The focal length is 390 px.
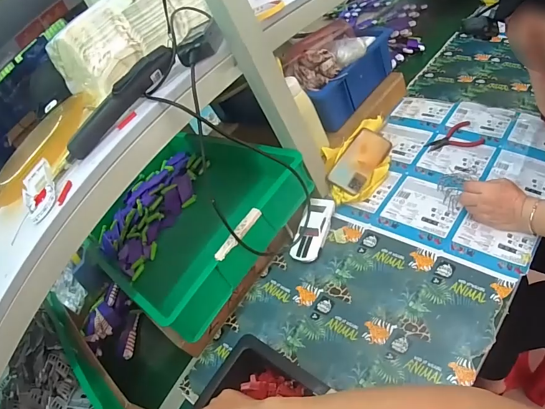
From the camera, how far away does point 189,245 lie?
759 millimetres

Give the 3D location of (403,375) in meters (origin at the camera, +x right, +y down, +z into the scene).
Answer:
(0.172, 0.233, 0.465)

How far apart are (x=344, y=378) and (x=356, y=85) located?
23.01 inches

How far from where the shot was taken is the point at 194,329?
23.10 inches

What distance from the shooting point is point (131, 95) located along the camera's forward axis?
532 millimetres

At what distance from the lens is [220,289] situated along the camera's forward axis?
0.59 meters

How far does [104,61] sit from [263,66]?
281mm

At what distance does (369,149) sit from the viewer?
754mm

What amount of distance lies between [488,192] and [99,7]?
0.73m

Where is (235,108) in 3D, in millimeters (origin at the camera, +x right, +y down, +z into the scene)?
(-99, -242, 952)

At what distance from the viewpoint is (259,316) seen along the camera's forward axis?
636mm

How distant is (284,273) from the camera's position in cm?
67.3

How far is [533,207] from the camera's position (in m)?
0.48

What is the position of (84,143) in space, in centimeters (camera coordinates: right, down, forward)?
(-27.5, -9.5, 50.7)

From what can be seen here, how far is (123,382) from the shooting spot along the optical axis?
0.76 meters
